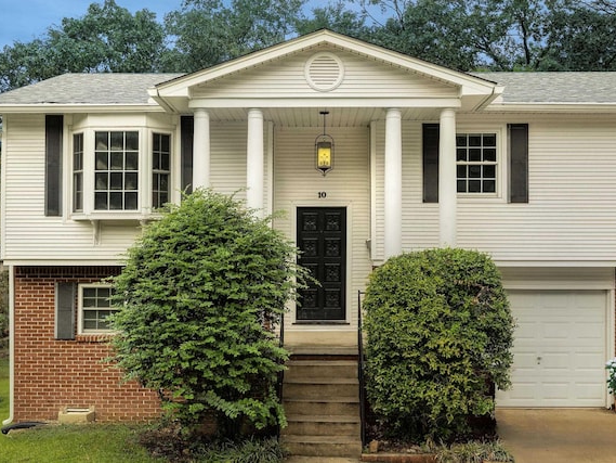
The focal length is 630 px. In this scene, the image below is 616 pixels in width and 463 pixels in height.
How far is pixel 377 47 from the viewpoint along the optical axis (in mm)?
9466

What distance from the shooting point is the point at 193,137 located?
422 inches

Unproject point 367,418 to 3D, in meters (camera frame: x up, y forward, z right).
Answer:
(-2.70, 9.16, 0.86)

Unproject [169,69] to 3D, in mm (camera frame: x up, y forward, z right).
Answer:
(6705, 26347, -5759)

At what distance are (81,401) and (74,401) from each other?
127 millimetres

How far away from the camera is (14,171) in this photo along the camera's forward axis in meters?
10.7

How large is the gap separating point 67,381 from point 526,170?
8543mm

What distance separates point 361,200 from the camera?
37.4ft

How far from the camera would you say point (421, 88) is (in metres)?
9.77

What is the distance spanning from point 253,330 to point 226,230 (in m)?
1.32

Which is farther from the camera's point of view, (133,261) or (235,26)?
(235,26)

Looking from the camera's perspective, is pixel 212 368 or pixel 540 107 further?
pixel 540 107

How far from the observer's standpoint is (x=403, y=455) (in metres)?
8.12

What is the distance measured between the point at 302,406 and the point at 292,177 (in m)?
4.27

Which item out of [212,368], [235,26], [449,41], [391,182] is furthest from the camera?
[235,26]

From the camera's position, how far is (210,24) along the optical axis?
90.2ft

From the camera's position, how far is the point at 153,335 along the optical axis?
25.8 ft

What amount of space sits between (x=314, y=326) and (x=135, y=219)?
3.60 meters

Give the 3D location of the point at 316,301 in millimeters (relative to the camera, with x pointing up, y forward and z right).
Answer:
(-1272, 11429, 157)

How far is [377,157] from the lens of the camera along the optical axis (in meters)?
10.8

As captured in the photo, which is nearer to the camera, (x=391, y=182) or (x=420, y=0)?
(x=391, y=182)

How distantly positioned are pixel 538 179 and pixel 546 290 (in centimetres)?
201

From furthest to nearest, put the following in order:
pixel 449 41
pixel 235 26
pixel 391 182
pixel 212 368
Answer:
pixel 235 26
pixel 449 41
pixel 391 182
pixel 212 368
